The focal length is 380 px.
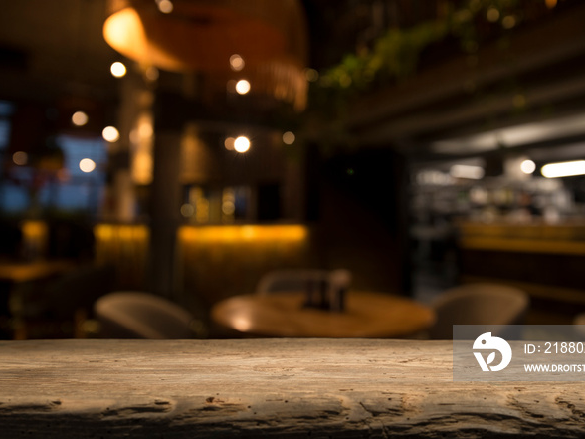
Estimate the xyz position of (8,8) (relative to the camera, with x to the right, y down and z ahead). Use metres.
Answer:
(-3.56, -2.64, 4.85)

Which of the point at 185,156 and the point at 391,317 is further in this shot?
the point at 185,156

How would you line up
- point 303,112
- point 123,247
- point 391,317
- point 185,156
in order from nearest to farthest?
1. point 391,317
2. point 303,112
3. point 123,247
4. point 185,156

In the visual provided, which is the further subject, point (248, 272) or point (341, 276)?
point (248, 272)

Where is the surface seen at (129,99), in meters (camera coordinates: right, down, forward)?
(-2.92, -2.16, 6.93)

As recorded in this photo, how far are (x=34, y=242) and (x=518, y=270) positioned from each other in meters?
6.23

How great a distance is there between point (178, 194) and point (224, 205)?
1.53 meters

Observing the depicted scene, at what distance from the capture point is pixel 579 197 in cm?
889

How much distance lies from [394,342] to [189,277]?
14.8 feet

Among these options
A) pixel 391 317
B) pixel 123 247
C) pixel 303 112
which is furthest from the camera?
pixel 123 247

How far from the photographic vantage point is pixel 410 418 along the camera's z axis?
0.56 meters

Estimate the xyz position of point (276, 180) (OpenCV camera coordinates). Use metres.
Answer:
(-0.28, -0.66, 6.54)

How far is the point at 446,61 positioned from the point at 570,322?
3.40 metres

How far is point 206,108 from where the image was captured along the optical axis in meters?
5.03

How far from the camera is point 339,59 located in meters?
5.53

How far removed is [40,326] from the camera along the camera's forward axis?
163 inches

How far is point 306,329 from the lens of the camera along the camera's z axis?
1.85 meters

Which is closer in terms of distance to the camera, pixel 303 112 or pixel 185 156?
pixel 303 112

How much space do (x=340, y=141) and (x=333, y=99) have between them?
62 cm

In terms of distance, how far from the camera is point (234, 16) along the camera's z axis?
1540 millimetres

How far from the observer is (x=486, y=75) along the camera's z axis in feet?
11.6

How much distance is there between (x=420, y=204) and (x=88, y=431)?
10421 mm

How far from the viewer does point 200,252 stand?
5084 millimetres
